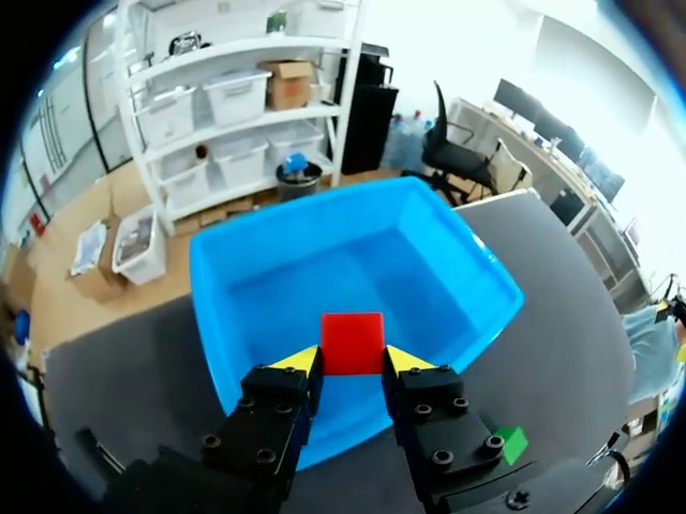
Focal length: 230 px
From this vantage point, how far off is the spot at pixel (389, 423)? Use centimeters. 9.3 cm, roughly.
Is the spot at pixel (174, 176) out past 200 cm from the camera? No
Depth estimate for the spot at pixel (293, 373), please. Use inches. Approximately 3.3 in.
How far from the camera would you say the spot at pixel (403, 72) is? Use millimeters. It's roughly 1358 mm from the lens.
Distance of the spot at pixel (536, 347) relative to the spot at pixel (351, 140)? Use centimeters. approx 151.2 cm
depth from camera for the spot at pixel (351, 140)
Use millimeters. Maybe 1371 mm.
